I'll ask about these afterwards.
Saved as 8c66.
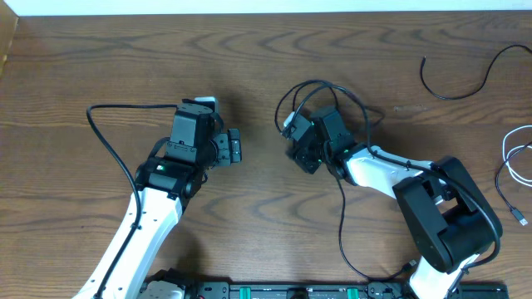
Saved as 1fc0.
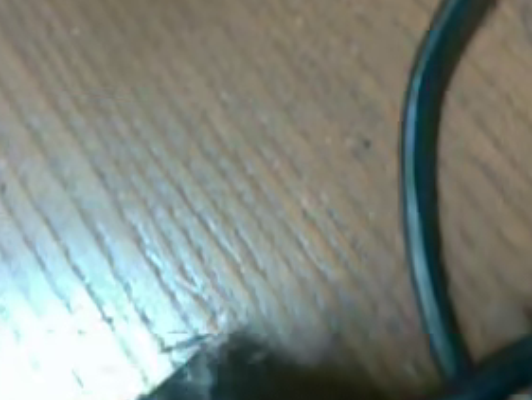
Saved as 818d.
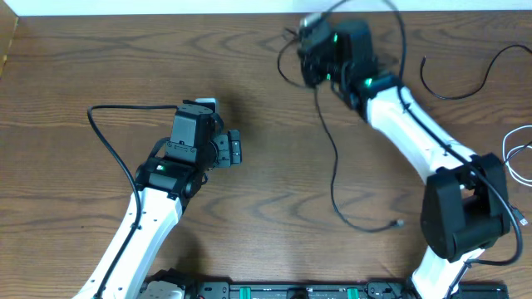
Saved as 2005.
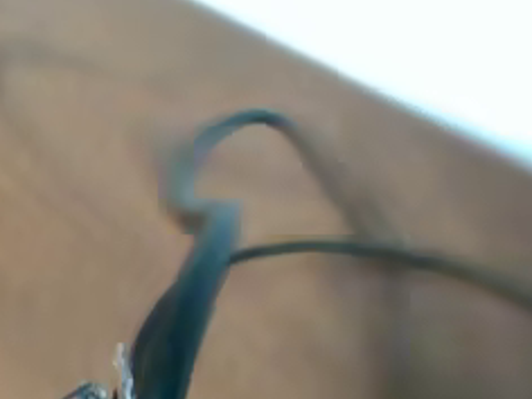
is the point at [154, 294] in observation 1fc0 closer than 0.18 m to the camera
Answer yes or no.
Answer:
Yes
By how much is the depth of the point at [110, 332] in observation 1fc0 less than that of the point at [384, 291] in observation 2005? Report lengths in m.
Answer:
0.215
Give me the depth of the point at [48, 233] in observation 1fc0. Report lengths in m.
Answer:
0.114
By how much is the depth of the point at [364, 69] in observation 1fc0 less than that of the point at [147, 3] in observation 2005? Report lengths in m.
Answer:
0.287
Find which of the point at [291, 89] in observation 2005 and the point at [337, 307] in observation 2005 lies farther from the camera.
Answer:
point at [291, 89] in observation 2005
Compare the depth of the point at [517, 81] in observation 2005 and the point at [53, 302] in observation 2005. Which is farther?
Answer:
point at [517, 81] in observation 2005
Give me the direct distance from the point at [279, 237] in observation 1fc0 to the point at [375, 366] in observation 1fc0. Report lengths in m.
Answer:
0.027
